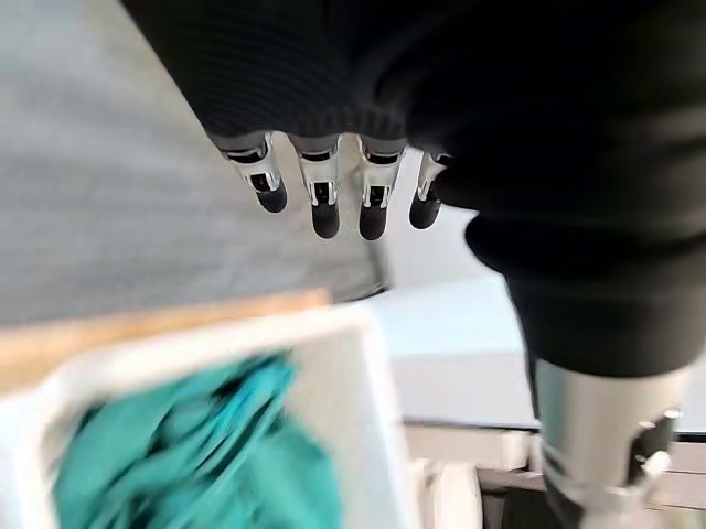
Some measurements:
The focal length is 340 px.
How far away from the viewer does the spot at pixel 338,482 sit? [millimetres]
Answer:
294 millimetres
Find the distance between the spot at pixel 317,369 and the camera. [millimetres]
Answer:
309 millimetres
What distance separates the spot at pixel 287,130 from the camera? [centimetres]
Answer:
8.3 centimetres
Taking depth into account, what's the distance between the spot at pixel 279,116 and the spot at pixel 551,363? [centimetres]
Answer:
7.6 centimetres
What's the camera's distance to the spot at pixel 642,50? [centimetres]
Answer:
3.9 centimetres
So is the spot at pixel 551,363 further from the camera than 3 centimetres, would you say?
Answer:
yep
